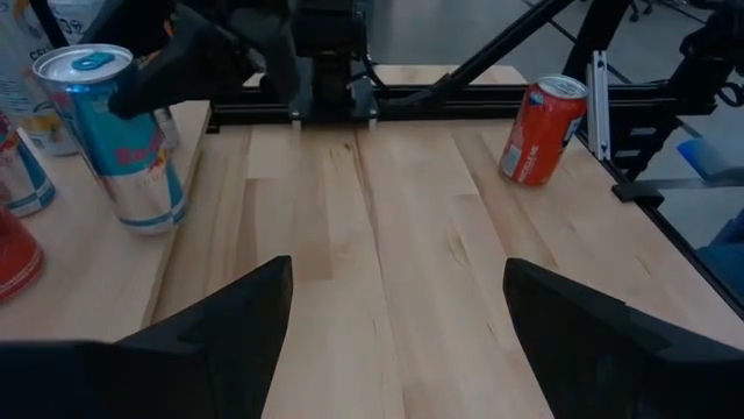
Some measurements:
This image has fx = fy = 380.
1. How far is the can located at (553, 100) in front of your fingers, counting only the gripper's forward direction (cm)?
31.2 centimetres in the pointing direction.
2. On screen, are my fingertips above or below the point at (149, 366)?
The fingertips appear above the point at (149, 366) in the photo.
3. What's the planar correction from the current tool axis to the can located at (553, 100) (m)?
Move the gripper 0.176 metres right and 0.032 metres up.
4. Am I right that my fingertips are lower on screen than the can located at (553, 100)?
Yes.
